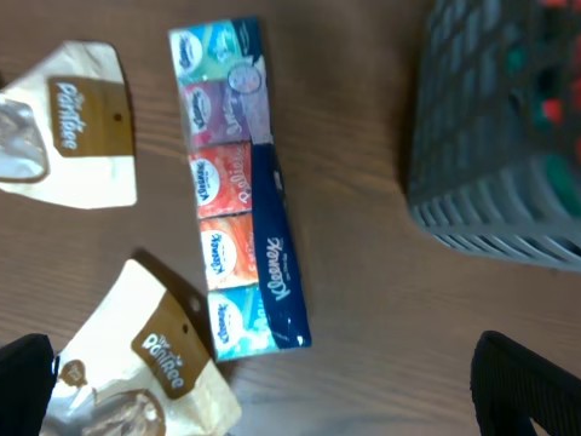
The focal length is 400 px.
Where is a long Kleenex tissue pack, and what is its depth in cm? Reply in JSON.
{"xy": [257, 310], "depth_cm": 28.8}
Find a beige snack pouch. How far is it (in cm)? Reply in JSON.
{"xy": [142, 386], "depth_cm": 31.4}
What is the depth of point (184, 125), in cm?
31.6
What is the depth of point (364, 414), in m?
0.335
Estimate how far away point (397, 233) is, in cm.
35.2
